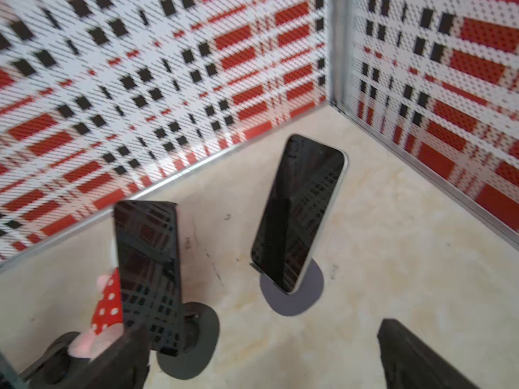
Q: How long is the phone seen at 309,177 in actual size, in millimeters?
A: 143 mm
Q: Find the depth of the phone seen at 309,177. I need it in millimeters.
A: 226 mm
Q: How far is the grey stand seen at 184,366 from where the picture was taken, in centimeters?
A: 29.0 cm
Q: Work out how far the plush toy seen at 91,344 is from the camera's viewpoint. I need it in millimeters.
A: 254 mm
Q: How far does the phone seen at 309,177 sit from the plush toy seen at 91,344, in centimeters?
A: 28.2 cm
